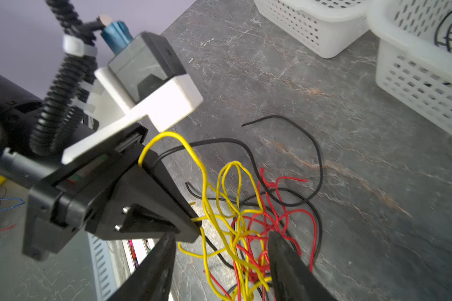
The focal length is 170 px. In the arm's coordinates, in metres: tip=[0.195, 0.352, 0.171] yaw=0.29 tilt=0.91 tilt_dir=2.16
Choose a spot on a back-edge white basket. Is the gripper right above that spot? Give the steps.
Back-edge white basket: pixel (406, 21)
Spot straight below the gripper: (260, 226)
Gap right in the picture ≈ 0.192 m
Gap up in the picture ≈ 0.203 m
Picture right, in the arm's axes = (cos(yaw), sin(yaw)) = (cos(0.29), sin(0.29)) = (0.958, 0.286)
Picture up, in the arm's axes = (-sin(yaw), cos(yaw)) = (-0.286, 0.958)
Move = gap right × picture right + gap up × picture up = 0.192 × (0.958, 0.286) + 0.203 × (-0.286, 0.958) = (0.126, 0.249) m
Target = tip + move = (0.195, 0.352) + (0.126, 0.249) = (0.321, 0.601) m
Length of the move = √(0.126² + 0.249²) = 0.279 m
Lined up (within 0.02 m)? 0.279 ≥ 0.02, so no
